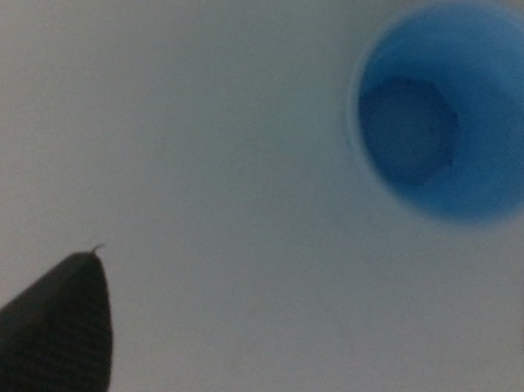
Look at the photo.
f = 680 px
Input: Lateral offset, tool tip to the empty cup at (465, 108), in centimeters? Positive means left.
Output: -6.3
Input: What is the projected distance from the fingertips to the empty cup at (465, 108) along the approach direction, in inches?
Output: 6.1
